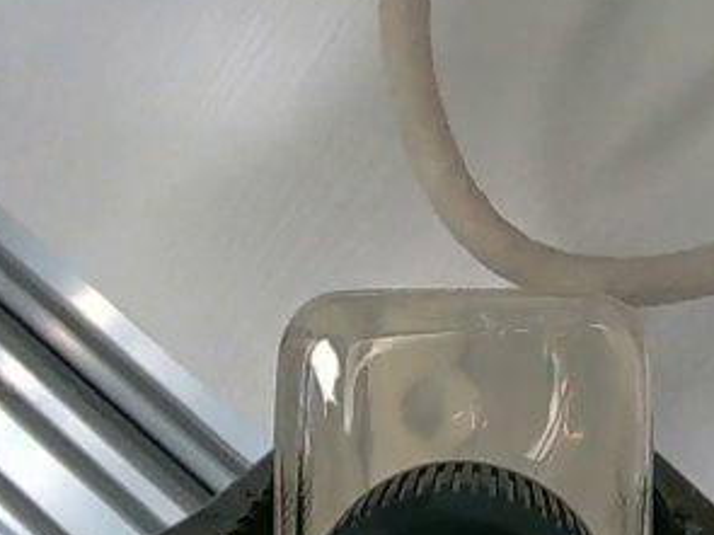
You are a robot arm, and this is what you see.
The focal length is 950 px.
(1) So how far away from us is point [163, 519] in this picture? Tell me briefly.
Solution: Depth: 36.9 cm.
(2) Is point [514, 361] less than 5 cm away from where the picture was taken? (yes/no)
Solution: no
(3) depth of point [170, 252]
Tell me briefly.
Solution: 37.0 cm or so.
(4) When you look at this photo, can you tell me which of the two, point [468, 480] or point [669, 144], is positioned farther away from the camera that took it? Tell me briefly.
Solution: Point [669, 144] lies farther out.
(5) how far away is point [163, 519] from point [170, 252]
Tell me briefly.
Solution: Roughly 10.1 cm in a straight line.
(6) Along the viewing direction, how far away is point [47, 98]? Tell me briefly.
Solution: 38.7 cm.
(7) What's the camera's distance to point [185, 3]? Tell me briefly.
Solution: 36.9 cm from the camera.
